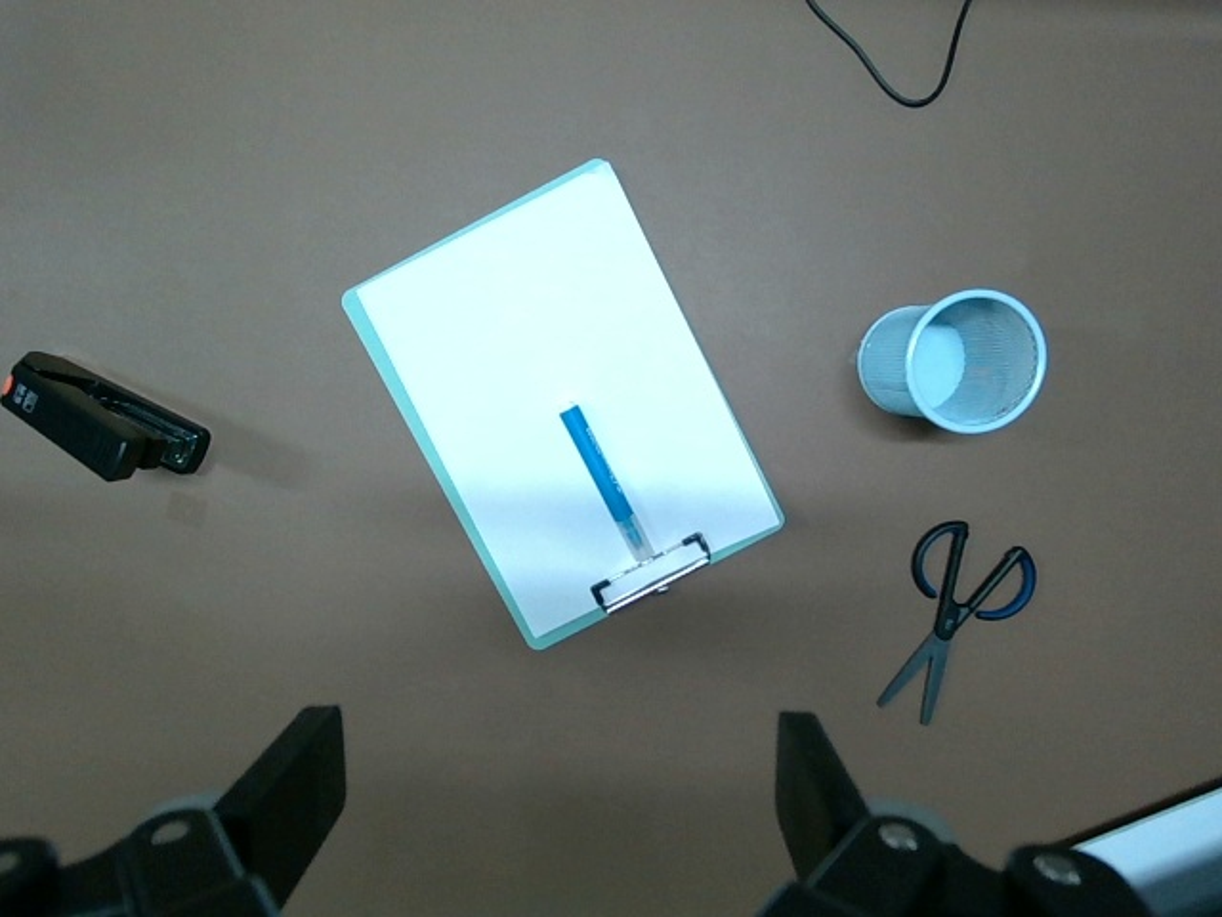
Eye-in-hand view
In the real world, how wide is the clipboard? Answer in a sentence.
The estimated width of the clipboard is 22 cm.
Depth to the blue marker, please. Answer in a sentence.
The camera sees the blue marker at a depth of 55 cm.
